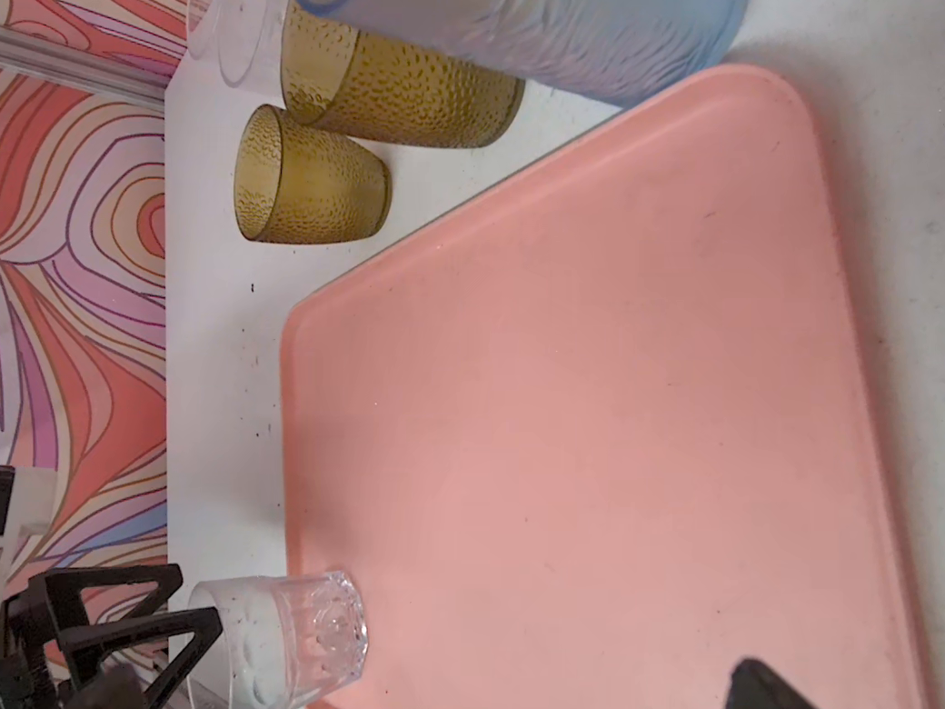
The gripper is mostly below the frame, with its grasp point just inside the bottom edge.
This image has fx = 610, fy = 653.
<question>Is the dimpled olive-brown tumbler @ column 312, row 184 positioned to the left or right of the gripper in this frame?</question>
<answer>left</answer>
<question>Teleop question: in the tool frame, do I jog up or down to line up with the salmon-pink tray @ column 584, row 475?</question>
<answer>down</answer>
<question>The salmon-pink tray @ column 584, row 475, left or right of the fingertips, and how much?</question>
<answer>right by 6.3 cm</answer>
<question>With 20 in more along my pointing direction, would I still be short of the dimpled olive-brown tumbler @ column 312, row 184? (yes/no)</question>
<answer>no</answer>
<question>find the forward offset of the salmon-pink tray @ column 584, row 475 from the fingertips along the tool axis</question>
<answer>14.6 cm</answer>
